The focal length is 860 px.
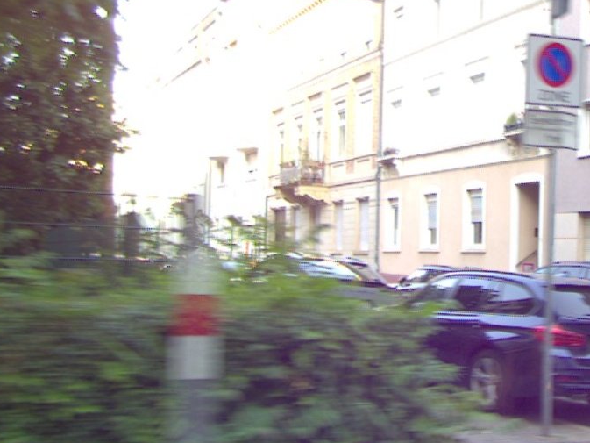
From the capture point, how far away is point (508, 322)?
8.09 meters

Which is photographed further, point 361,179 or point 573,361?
point 361,179

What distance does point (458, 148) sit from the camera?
2758 cm

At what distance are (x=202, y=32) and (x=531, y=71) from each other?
5615 mm

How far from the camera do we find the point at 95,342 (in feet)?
14.4

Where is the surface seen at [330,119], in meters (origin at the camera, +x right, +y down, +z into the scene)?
(1.61, -4.17, 37.56)

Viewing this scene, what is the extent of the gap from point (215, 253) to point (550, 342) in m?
6.14

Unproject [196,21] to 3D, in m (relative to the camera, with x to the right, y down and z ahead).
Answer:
(-0.23, -0.46, 2.17)

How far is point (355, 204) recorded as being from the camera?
35116 mm

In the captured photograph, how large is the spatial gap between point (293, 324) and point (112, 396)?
1.01 meters

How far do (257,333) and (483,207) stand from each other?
73.3 feet

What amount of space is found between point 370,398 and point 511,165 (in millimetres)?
20861

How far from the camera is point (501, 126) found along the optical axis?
24.6m

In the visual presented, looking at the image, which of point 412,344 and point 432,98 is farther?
point 432,98

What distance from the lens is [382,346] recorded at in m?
5.02

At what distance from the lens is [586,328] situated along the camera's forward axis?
7950 millimetres

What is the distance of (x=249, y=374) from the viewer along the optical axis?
4.59m

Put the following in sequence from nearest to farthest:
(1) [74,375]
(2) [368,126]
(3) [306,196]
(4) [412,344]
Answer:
(1) [74,375] → (4) [412,344] → (2) [368,126] → (3) [306,196]

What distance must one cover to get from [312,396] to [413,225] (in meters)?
25.8

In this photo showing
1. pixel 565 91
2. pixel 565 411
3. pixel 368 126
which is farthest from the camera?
pixel 368 126

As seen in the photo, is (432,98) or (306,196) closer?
(432,98)

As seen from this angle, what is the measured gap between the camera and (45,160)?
15.1 metres

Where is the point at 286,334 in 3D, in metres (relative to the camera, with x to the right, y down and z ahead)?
(-0.04, 0.58, 4.66)
